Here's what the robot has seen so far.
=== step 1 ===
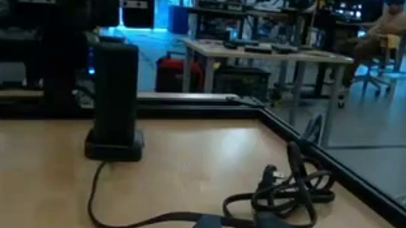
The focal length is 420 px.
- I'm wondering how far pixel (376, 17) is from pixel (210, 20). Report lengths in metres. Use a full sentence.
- The estimated distance from pixel (376, 17) to pixel (210, 20) is 2.00 meters.
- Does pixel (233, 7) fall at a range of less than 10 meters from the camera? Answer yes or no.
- Yes
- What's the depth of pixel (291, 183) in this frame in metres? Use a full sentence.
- The camera sees pixel (291, 183) at a depth of 0.50 meters.
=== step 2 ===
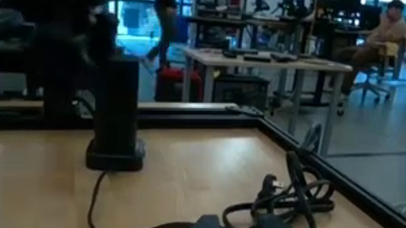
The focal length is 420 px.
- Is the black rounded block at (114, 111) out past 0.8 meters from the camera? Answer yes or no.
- No
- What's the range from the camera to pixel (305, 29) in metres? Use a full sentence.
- In this image, the depth of pixel (305, 29) is roughly 4.08 meters.
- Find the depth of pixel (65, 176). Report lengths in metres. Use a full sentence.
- In this image, the depth of pixel (65, 176) is roughly 0.54 meters.
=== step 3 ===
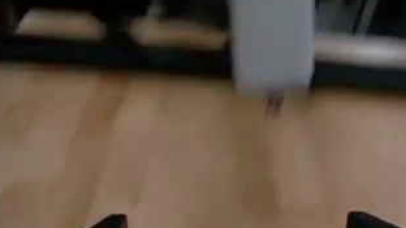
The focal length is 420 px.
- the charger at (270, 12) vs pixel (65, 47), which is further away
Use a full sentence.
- Out of the charger at (270, 12) and pixel (65, 47), the one further from the camera is pixel (65, 47).
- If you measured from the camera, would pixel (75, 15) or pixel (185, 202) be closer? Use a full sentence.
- In the depth comparison of pixel (75, 15) and pixel (185, 202), the closer one is pixel (185, 202).
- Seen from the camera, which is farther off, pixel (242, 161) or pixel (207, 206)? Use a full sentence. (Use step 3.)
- Of pixel (242, 161) and pixel (207, 206), the one farther from the camera is pixel (242, 161).
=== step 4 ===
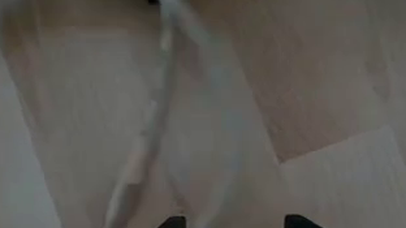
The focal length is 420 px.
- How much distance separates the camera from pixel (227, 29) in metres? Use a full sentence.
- From the viewpoint of this photo, pixel (227, 29) is 0.17 meters away.
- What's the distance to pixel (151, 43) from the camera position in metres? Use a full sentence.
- The camera is separated from pixel (151, 43) by 0.17 meters.
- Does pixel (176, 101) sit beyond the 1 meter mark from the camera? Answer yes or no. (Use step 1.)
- No
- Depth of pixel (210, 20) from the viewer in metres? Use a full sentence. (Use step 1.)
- From the lens, pixel (210, 20) is about 4.21 meters away.
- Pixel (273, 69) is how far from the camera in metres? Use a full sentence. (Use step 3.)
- Relative to the camera, pixel (273, 69) sits at a depth of 0.15 meters.
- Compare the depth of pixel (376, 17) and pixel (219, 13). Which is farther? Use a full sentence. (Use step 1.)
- Of pixel (376, 17) and pixel (219, 13), the camera is farther from pixel (376, 17).
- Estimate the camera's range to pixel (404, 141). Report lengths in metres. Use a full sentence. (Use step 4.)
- Pixel (404, 141) is at a depth of 0.16 meters.
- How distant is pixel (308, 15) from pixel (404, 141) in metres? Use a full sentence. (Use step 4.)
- As the crow flies, pixel (404, 141) to pixel (308, 15) is 0.06 meters.
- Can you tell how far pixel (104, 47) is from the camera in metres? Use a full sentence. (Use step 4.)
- The z-distance from the camera to pixel (104, 47) is 0.17 meters.
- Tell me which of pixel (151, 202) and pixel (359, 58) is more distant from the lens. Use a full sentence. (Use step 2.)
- Of pixel (151, 202) and pixel (359, 58), the one sitting further away is pixel (359, 58).
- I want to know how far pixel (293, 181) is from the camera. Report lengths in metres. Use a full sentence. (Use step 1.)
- The photo places pixel (293, 181) at a depth of 0.51 meters.
